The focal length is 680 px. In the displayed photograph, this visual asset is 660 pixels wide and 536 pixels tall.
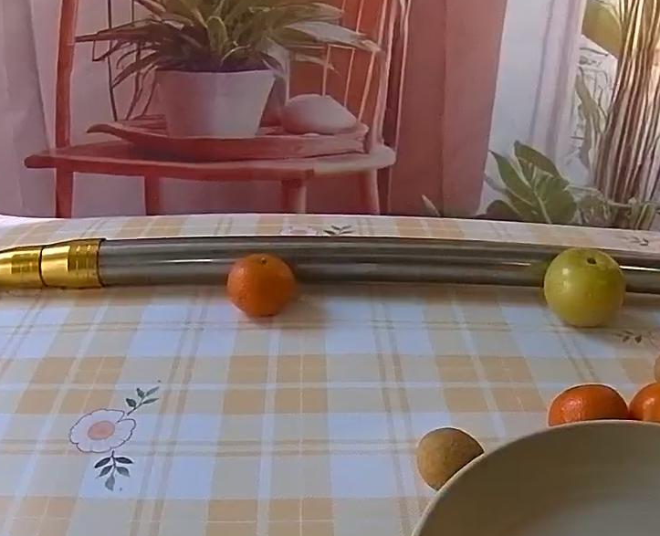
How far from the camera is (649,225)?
0.82m

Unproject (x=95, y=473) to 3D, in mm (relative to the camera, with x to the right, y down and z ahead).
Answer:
(-102, 83, 271)

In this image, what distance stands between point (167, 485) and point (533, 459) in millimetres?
148

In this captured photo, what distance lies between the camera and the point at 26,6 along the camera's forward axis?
0.74m

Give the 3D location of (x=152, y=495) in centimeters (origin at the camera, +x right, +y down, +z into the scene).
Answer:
(-7.3, 8.8, 26.0)

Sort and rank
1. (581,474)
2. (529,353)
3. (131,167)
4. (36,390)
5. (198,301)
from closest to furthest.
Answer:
(581,474) < (36,390) < (529,353) < (198,301) < (131,167)

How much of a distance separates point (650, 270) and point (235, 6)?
55.2cm

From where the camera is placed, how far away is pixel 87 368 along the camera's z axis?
0.34 meters

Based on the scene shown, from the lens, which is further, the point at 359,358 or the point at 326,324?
the point at 326,324

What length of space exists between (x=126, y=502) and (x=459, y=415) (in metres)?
0.15

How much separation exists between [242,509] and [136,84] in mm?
658

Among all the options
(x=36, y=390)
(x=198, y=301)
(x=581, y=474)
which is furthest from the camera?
(x=198, y=301)

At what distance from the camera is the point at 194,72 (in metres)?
0.79

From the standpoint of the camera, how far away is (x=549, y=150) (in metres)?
0.81

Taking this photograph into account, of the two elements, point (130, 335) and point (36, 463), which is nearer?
point (36, 463)

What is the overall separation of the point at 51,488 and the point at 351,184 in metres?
0.63

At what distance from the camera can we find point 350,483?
268 mm

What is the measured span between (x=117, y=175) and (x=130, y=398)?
23.01 inches

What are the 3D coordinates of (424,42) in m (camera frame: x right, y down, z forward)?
(0.101, -0.267, 0.767)

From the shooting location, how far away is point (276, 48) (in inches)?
30.38

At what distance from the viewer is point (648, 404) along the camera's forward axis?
27.2cm

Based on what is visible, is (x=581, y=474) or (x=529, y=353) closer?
(x=581, y=474)

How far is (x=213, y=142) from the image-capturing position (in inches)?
32.45
